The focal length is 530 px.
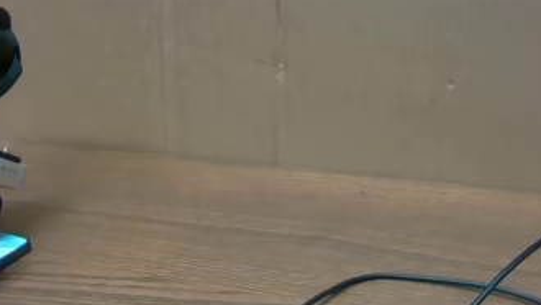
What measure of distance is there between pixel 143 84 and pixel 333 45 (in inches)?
9.42

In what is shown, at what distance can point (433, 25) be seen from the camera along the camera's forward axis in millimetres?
536

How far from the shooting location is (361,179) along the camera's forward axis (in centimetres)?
59.9

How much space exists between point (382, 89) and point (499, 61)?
0.118 m

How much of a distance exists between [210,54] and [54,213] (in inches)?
9.54

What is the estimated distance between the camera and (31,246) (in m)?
0.491

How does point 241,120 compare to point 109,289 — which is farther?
point 241,120

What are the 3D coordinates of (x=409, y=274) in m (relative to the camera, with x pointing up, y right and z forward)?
(-0.100, 0.113, 0.427)

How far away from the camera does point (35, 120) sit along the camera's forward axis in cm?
72.4

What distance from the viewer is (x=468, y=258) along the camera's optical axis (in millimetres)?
448

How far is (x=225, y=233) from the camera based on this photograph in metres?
0.501

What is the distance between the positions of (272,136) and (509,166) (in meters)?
0.262

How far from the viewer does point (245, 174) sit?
62.4 centimetres

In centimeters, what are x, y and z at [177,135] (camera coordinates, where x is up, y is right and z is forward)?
(2.1, -11.4, 66.6)

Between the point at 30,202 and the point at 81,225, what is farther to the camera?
the point at 30,202

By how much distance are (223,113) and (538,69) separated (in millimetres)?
342

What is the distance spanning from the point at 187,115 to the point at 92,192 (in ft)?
0.474

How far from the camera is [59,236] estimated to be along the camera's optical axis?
0.506m

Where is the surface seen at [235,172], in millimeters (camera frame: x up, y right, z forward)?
(-25, -41, 630)

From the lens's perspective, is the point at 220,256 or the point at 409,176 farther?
the point at 409,176

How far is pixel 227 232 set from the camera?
0.504 m

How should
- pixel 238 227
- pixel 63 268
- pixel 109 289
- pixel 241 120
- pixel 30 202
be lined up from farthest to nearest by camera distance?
1. pixel 241 120
2. pixel 30 202
3. pixel 238 227
4. pixel 63 268
5. pixel 109 289

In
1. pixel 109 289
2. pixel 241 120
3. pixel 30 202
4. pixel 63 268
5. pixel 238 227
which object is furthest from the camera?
pixel 241 120
